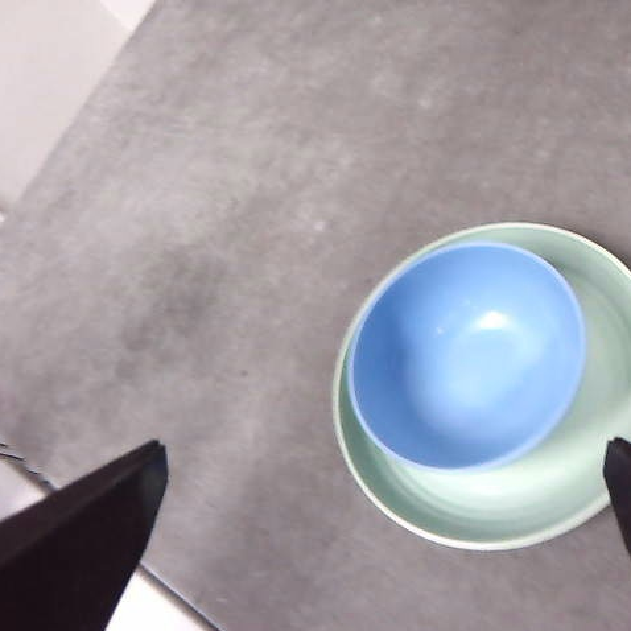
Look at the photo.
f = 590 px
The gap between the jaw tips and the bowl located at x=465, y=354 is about 265 mm.
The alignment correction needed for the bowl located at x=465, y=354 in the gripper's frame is 51 mm right and 90 mm down.
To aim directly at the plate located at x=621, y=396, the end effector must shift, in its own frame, down.
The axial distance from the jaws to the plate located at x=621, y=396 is 191 mm.
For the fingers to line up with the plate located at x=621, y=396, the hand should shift 131 mm right.
